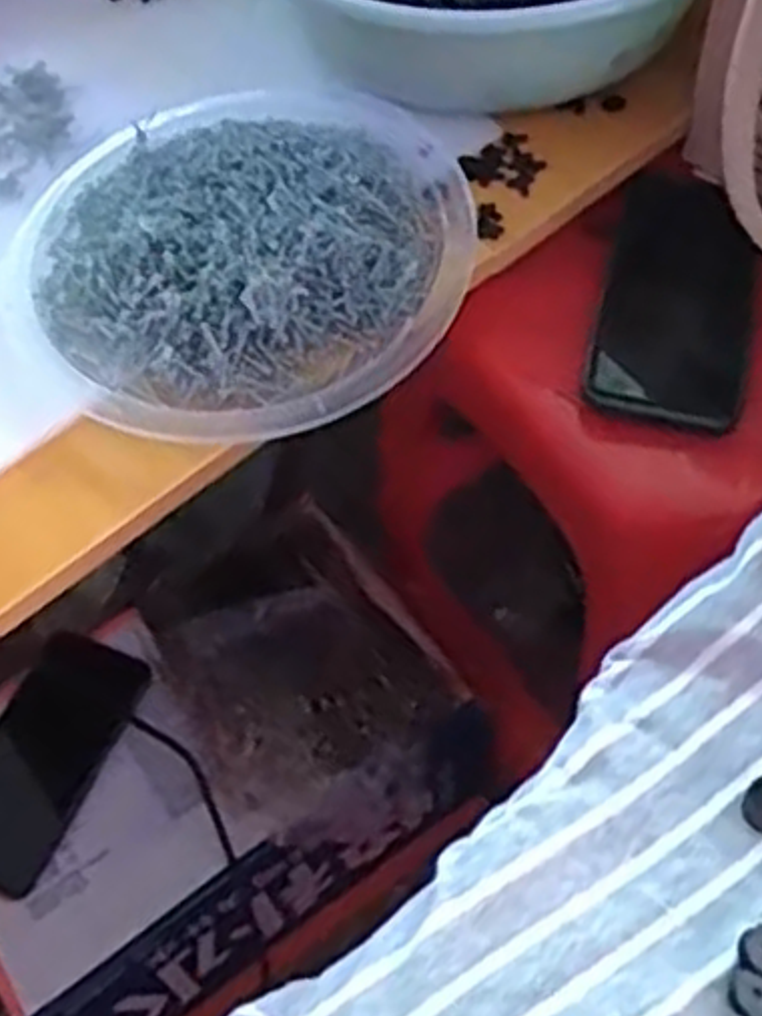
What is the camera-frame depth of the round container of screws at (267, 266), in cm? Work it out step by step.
Edges: (3, 266), (475, 266)
Real span across the line of sight ≈ 23.9 cm
Span in pixels = 475 - 3 = 472 px
Focal length ≈ 1240 px
Depth = focal length * real span / span in pixels = 1240 * 23.9 / 472 = 62.8 cm
